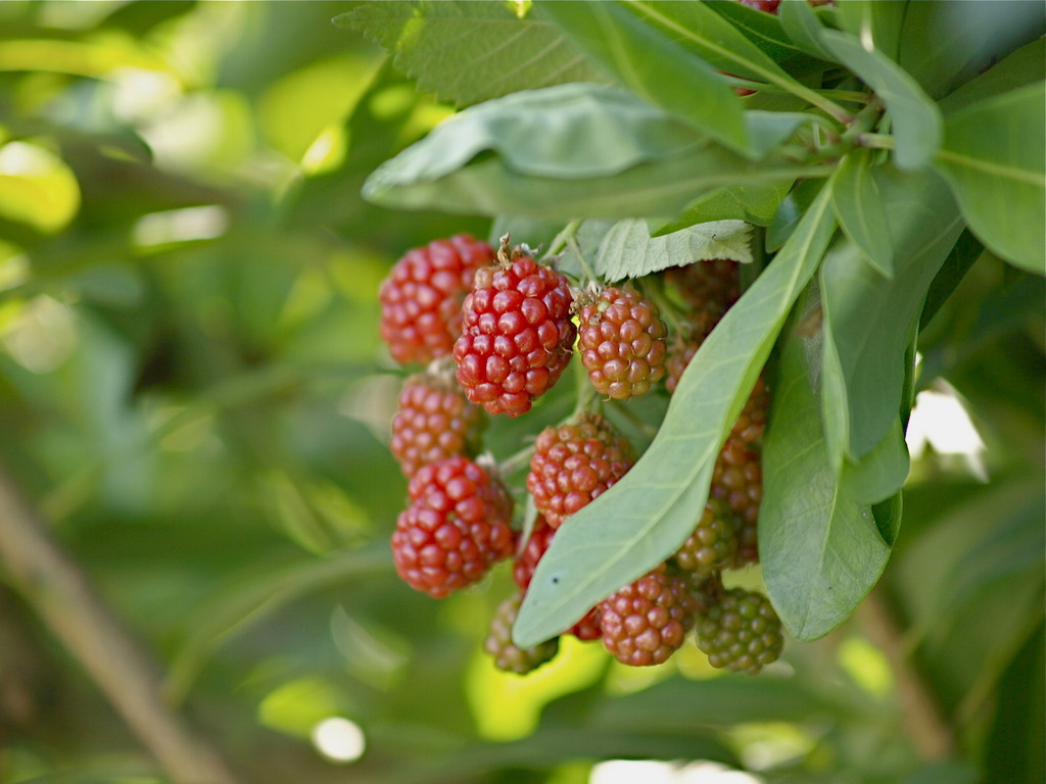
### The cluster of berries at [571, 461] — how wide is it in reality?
Approximately 0.064 m

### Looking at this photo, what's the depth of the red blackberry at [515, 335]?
Approximately 0.223 m

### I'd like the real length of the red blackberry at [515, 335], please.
Approximately 0.022 m

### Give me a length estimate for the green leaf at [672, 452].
Approximately 0.064 m

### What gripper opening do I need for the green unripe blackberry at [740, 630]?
Approximately 0.012 m

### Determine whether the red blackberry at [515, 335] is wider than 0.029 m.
No

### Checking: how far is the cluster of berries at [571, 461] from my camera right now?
Approximately 0.231 m

